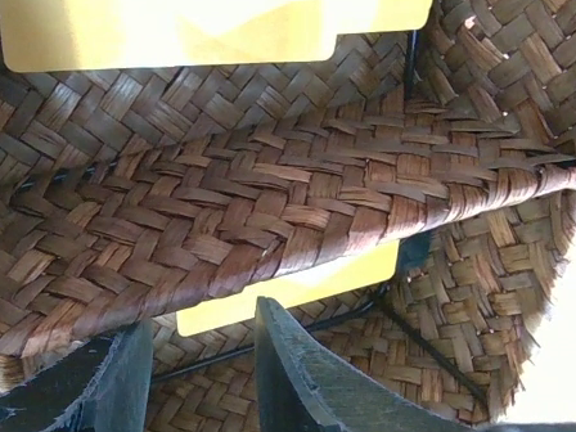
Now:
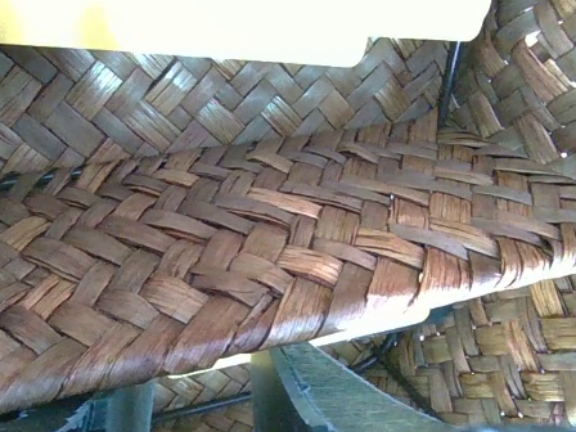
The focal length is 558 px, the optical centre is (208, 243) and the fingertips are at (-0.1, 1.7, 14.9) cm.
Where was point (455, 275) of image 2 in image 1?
[414, 213]
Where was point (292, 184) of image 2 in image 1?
[287, 157]
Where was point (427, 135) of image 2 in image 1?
[396, 107]
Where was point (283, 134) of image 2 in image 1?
[276, 117]
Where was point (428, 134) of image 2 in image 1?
[397, 105]
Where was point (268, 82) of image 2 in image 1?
[260, 76]
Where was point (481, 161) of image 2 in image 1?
[439, 125]
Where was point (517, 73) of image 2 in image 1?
[462, 50]
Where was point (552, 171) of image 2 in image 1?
[496, 128]
